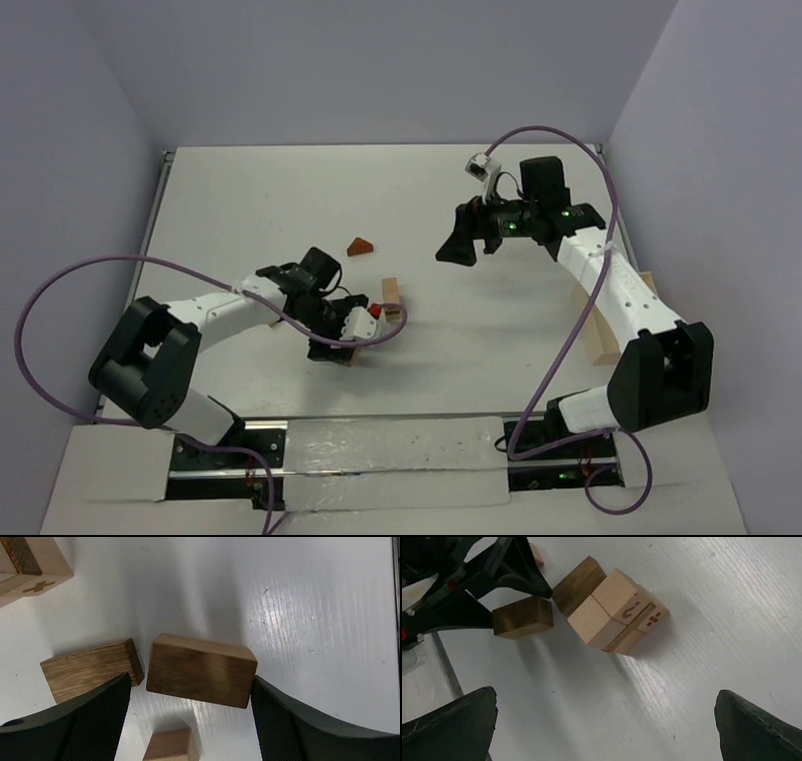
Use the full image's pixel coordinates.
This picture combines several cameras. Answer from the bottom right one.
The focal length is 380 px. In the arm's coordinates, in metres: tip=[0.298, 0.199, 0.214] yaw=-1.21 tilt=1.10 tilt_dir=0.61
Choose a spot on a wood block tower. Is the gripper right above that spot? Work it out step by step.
Wood block tower: at (615, 613)
Where the gripper would land: (717, 706)
Error right in the image ≈ -0.060 m
Error up in the image ≈ 0.072 m
Image right, in the arm's axes = (cos(yaw), sin(yaw)) = (cos(-1.21), sin(-1.21)) = (0.353, -0.936)
Image up, in the arm's axes = (-sin(yaw), cos(yaw)) = (0.936, 0.353)
Move = error right × image right + error up × image up = -0.060 × (0.353, -0.936) + 0.072 × (0.936, 0.353) = (0.046, 0.082) m
Goal = tip + move = (0.298, 0.199) + (0.046, 0.082) = (0.344, 0.281) m
Length of the move = √(0.046² + 0.082²) = 0.094 m
Lined up (within 0.02 m)? 0.094 ≥ 0.02, so no
